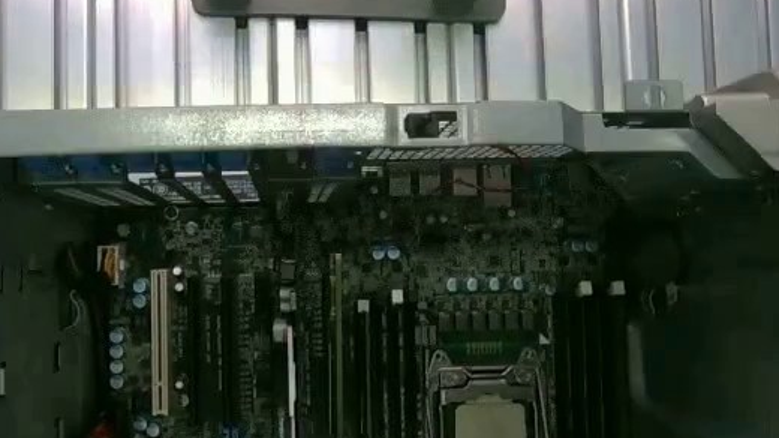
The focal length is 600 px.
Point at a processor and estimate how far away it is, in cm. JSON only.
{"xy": [495, 434], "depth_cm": 35.8}
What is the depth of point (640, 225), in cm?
35.2
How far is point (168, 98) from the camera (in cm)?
38.9
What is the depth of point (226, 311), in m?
0.362
